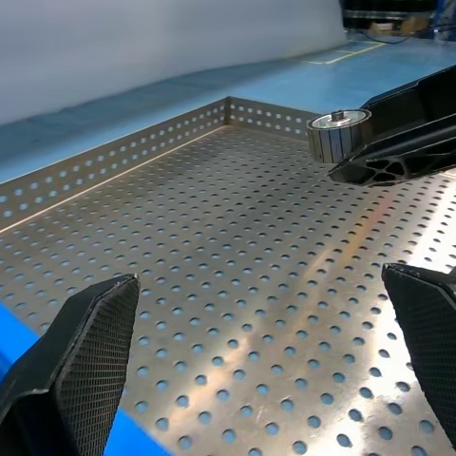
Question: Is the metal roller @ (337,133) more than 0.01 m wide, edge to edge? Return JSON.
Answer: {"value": true}

